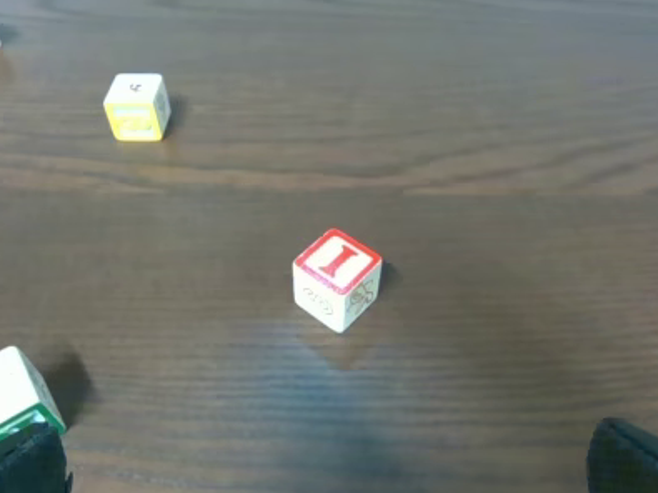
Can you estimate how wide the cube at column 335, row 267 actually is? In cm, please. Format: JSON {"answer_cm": 4.0}
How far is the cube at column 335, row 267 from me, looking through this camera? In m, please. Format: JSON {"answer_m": 0.240}
